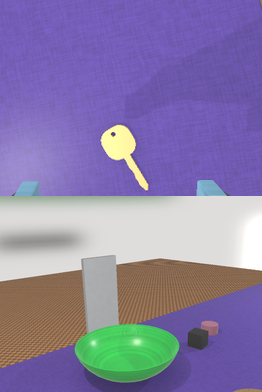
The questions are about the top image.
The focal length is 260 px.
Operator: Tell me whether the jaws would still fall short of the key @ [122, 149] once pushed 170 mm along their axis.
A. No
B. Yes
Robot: A
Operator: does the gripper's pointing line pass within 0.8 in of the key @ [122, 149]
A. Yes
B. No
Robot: A
